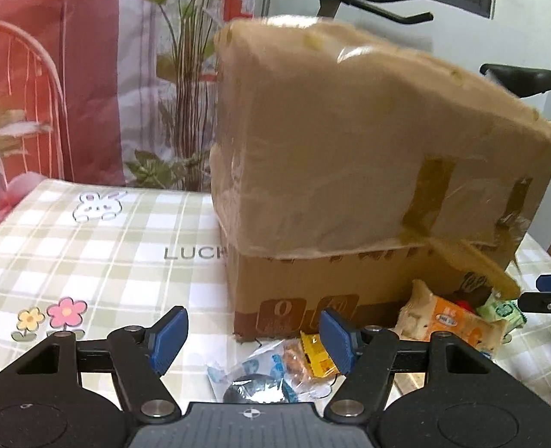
(1) Pixel (131, 26) farther than pixel (255, 88) by?
1. 0.963 m 2. 0.313 m 3. 0.549 m
Solution: 2
(2) How much farther from the viewer is pixel (202, 109) than pixel (381, 255)?
1. 0.897 m 2. 0.268 m 3. 0.490 m
Solution: 3
(3) How far does pixel (465, 229) lie from the point of view of this shot?
1. 0.227 m 2. 0.417 m
Solution: 1
(4) i need the depth for pixel (355, 113)
1. 0.094 m 2. 0.261 m 3. 0.157 m
Solution: 3
(5) Guess how far pixel (317, 85) is from the lens.
1. 0.146 m 2. 0.280 m
Solution: 1
(6) Q: distance between pixel (465, 229) and pixel (202, 109)?
1. 0.646 m 2. 0.294 m
Solution: 1
